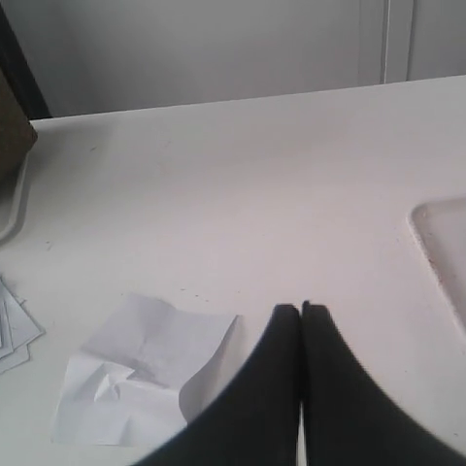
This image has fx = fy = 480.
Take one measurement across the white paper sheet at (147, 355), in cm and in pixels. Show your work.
Real span: about 12.6 cm
Endpoints: (125, 445), (161, 301)
Apparent span = sqrt((161 - 125)^2 + (445 - 301)^2) = 148 px
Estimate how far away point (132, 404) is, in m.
0.36
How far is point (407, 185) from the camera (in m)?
0.55
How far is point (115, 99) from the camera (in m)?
1.12
